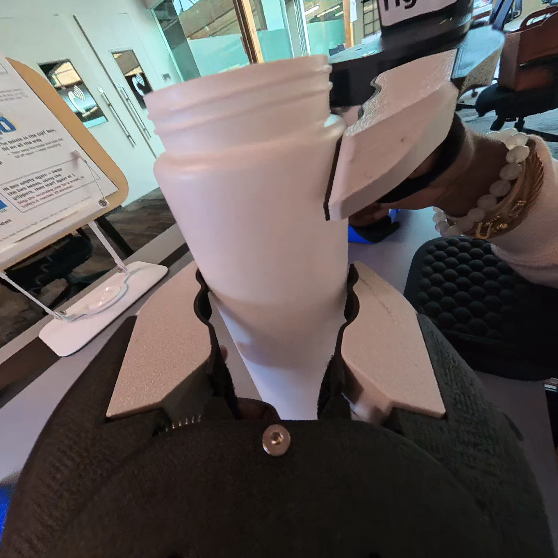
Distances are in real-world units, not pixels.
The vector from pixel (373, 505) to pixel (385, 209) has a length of seventeen centimetres.
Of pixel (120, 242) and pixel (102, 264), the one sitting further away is pixel (102, 264).
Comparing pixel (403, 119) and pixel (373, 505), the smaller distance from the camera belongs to pixel (373, 505).
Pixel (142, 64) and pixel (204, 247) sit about six hundred one centimetres from each other.
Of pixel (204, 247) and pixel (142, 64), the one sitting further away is pixel (142, 64).
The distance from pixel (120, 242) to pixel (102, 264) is ninety-three centimetres.
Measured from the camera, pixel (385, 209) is seventeen centimetres away.
